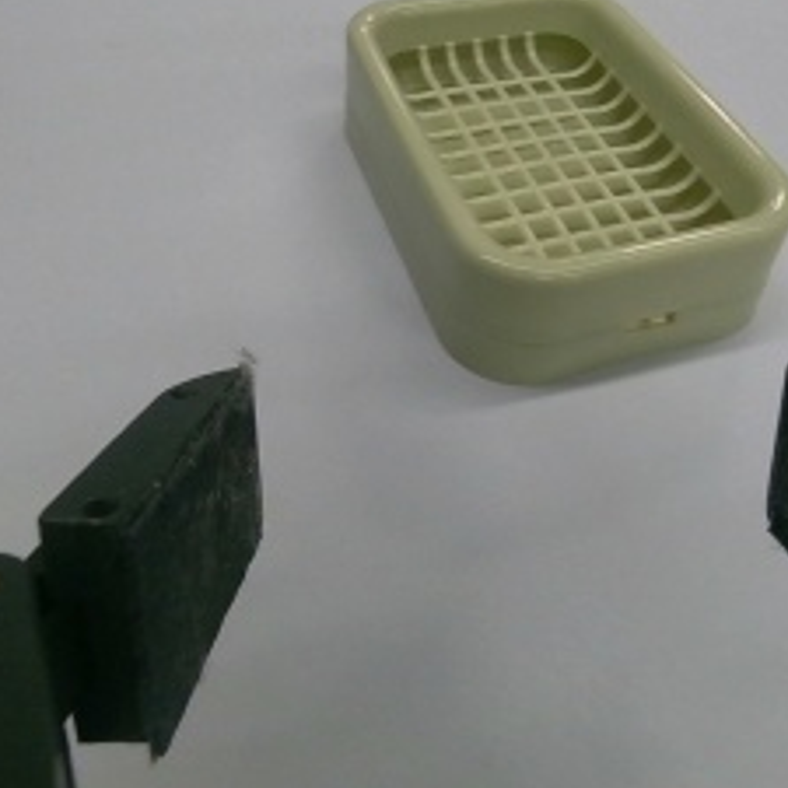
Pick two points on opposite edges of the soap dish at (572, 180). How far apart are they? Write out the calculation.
Real size ≈ 9.1 cm
Opposite edges: (393, 241), (708, 97)
Size in the image = √((708 - 393)² + (241 - 97)²) = 346 px
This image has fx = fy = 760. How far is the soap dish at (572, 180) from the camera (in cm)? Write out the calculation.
Depth = focal length × real size / size in the image = 760 × 9.1 / 346 = 20.0 cm
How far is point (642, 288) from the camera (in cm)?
16.5
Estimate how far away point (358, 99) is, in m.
0.21
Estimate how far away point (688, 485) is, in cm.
16.3
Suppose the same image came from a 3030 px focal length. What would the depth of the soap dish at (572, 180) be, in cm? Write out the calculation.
Depth = focal length × real size / size in the image = 3030 × 9.1 / 346 = 79.7 cm
